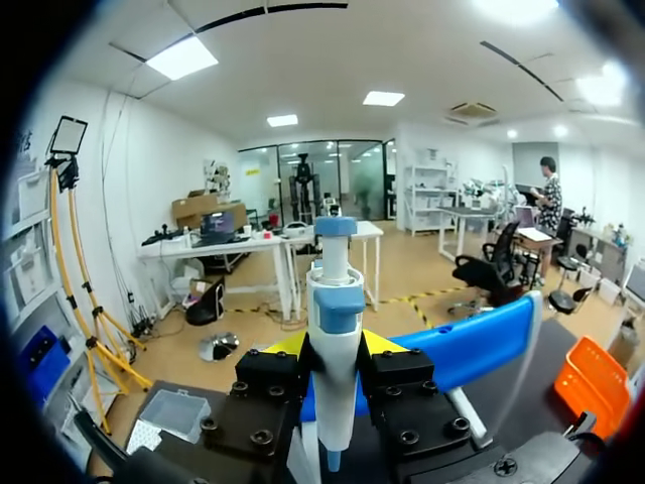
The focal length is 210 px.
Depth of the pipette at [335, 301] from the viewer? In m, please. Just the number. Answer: 0.08
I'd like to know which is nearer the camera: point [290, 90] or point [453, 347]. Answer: point [453, 347]
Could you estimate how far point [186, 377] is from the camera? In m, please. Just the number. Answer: 1.10
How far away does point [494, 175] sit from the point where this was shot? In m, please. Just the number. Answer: 4.19
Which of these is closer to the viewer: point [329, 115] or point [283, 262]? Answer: point [283, 262]
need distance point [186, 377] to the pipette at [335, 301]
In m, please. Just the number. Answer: 1.73
